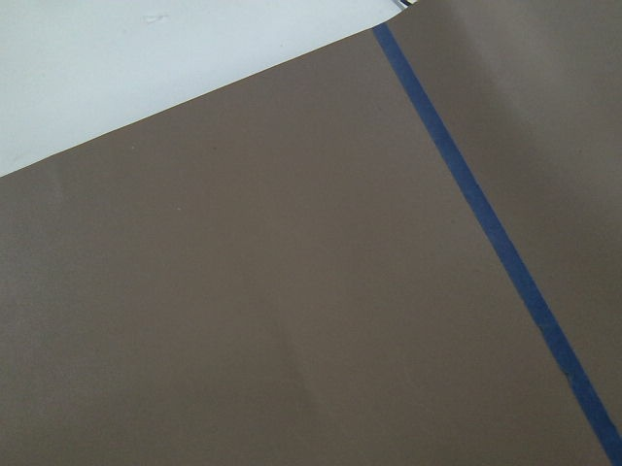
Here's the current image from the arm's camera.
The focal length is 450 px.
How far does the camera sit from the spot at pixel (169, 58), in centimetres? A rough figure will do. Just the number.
44
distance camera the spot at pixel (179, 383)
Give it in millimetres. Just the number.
252
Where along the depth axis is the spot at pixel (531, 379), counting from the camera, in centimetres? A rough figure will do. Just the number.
23
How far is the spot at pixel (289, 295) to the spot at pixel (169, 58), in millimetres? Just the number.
303
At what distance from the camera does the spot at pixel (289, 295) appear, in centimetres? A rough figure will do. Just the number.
26
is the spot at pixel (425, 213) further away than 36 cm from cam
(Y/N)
N
